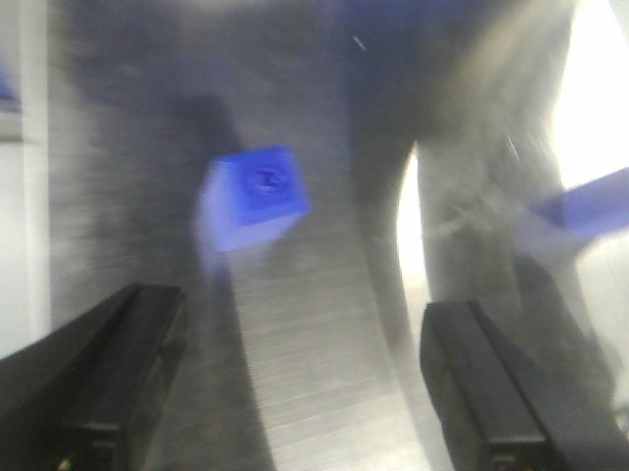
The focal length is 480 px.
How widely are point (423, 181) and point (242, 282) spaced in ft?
0.585

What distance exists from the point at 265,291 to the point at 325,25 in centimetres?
24.2

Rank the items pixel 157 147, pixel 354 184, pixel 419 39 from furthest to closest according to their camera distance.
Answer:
pixel 419 39 → pixel 354 184 → pixel 157 147

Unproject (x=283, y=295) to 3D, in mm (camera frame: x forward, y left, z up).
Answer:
(336, 13, -57)

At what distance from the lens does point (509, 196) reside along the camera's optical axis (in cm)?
43.5

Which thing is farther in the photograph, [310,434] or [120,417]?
[310,434]

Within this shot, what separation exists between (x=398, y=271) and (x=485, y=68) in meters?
0.237

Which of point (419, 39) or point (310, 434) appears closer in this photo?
point (310, 434)

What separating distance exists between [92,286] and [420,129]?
288mm

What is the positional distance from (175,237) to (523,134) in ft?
1.112

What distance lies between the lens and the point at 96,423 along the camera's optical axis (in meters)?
0.076

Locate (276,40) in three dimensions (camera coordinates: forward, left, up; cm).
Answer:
(40.3, 2.1, 14.3)

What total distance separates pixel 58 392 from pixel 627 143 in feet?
1.919

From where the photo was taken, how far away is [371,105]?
0.415 meters

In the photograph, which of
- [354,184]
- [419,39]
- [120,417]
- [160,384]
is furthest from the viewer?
[419,39]

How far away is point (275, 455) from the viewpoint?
11.90 inches

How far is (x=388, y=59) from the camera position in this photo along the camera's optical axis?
1.438 ft

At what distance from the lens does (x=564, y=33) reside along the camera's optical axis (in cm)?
53.7

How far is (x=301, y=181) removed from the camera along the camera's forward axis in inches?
14.49

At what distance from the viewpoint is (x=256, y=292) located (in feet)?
1.082

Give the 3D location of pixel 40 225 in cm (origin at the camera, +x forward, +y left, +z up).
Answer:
(29.9, 15.9, -0.7)

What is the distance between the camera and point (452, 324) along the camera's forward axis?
0.103m

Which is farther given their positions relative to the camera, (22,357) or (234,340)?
(234,340)
